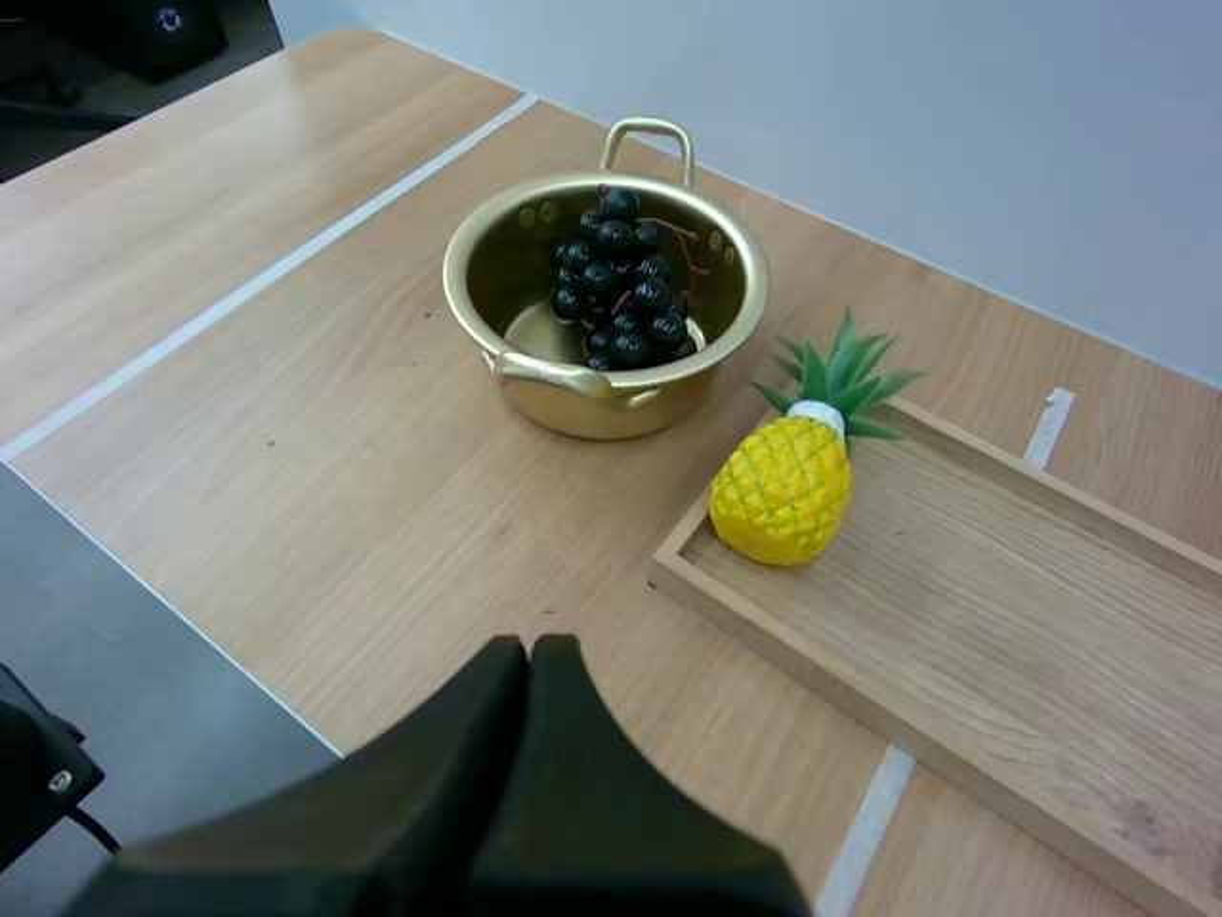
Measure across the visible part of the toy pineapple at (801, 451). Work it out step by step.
Physical size ≈ 12.2 cm
Endpoints: (739, 551), (874, 334)
Size in pixels = √((874 − 739)² + (551 − 334)²) = 256 px
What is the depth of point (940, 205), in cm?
46.8
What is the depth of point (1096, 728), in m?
0.313
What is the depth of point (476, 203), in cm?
52.0
